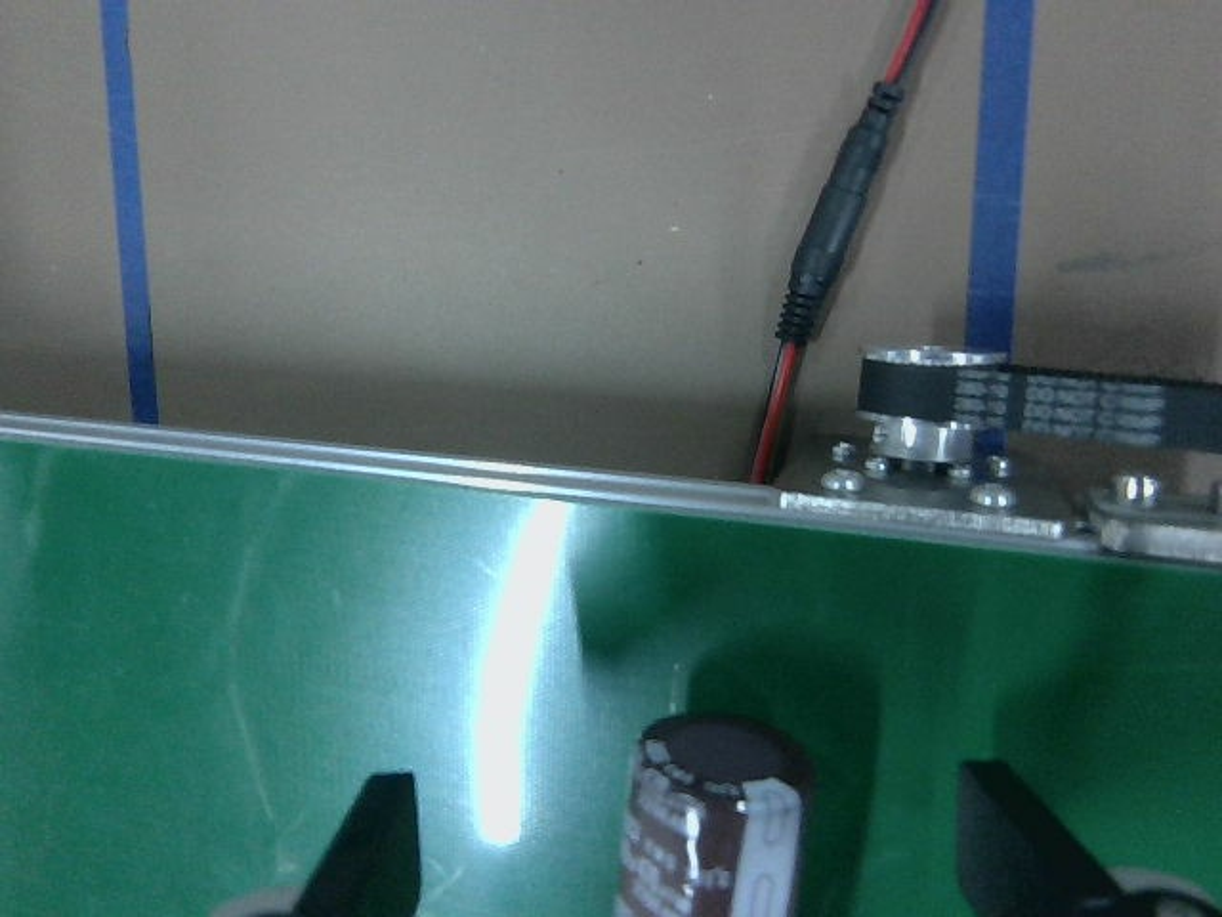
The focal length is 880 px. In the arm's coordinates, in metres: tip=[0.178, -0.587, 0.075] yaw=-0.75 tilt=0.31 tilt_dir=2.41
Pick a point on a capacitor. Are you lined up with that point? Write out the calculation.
Capacitor: at (711, 849)
Spot straight below the gripper: (682, 784)
Error right in the picture: about 0.009 m
Error up in the picture: about -0.002 m
Picture right, in the arm's axes = (cos(yaw), sin(yaw)) = (cos(-0.75), sin(-0.75)) = (0.732, -0.682)
Picture up, in the arm's axes = (-sin(yaw), cos(yaw)) = (0.682, 0.732)
Move = error right * picture right + error up * picture up = 0.009 * (0.732, -0.682) + (-0.002) * (0.682, 0.732) = (0.005, -0.008) m
Goal = tip + move = (0.178, -0.587) + (0.005, -0.008) = (0.183, -0.595) m
Distance to move = sqrt(0.005^2 + (-0.008)^2) = 0.009 m
Lined up (within 0.02 m)? 0.009 < 0.02, so yes
